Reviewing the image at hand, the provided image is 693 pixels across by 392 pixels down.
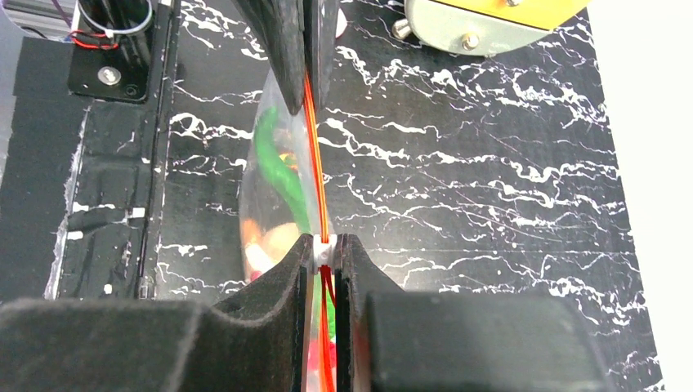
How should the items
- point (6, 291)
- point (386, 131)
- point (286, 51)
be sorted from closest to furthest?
point (286, 51) < point (6, 291) < point (386, 131)

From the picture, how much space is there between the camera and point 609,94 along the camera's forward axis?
637 millimetres

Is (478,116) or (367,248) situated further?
(478,116)

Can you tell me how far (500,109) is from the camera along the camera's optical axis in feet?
1.76

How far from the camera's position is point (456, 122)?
1.643 ft

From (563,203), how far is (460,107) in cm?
21.9

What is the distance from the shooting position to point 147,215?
0.35m

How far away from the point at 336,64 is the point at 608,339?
1.792 ft

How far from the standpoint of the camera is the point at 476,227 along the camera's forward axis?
0.47m

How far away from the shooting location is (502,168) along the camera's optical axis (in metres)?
0.51

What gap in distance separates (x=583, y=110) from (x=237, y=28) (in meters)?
0.57

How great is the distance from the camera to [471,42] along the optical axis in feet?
1.51

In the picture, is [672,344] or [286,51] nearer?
[286,51]

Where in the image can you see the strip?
(317, 171)

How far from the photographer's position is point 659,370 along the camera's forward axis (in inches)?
20.80

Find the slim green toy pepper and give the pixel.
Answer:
(273,159)

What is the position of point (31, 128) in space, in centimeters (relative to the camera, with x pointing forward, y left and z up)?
(32.7, 29.4, 6.6)

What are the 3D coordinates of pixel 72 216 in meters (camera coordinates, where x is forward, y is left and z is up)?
(0.322, 0.252, -0.016)

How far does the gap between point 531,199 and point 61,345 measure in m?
0.57
